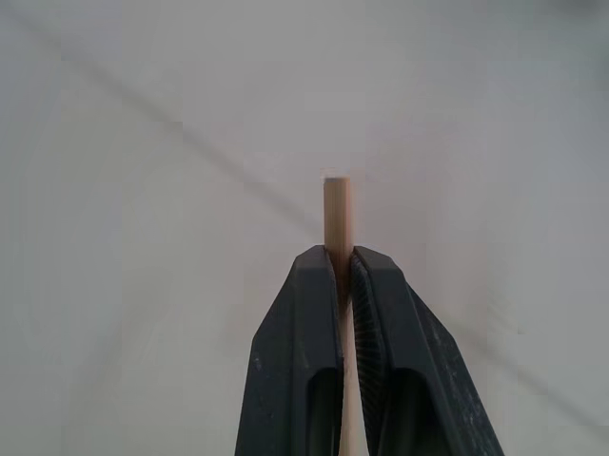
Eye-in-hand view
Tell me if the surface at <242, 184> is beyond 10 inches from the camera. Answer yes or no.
No
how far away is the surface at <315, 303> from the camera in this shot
2.7 inches
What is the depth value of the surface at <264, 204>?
7.5 inches
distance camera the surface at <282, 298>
2.9 inches
